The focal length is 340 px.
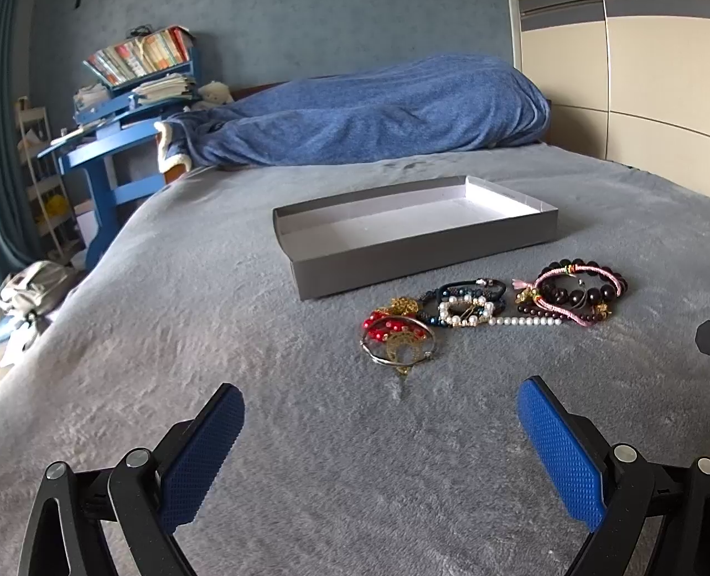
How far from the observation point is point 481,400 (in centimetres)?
16.7

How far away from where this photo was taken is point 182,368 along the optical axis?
8.63 inches

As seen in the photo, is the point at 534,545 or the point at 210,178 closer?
the point at 534,545

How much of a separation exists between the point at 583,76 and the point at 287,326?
6.261 feet

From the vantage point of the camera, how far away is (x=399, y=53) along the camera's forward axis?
63.13 inches

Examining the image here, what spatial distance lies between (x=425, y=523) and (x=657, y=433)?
131 millimetres

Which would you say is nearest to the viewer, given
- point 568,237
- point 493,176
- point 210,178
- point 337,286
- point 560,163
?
point 337,286

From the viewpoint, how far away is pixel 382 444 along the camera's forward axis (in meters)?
0.153

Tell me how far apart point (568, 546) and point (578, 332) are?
0.154 metres

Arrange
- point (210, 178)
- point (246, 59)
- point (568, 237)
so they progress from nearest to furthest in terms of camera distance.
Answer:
point (568, 237)
point (210, 178)
point (246, 59)

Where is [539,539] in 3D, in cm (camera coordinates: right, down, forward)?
(6.9, 9.9, 9.1)

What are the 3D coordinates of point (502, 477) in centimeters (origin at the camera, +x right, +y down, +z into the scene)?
(6.3, 8.4, 12.2)

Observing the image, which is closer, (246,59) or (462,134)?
(462,134)

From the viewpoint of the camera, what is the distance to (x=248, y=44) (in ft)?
4.708

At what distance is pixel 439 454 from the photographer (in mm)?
142

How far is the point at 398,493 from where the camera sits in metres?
0.127

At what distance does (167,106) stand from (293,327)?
139.6cm

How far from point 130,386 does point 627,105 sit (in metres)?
1.838

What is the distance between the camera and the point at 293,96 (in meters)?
1.177

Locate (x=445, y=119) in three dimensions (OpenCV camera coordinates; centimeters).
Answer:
(29.6, -57.4, 102.4)

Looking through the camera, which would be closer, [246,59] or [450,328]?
[450,328]

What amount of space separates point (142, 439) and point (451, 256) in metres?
0.284

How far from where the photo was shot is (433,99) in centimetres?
105.9
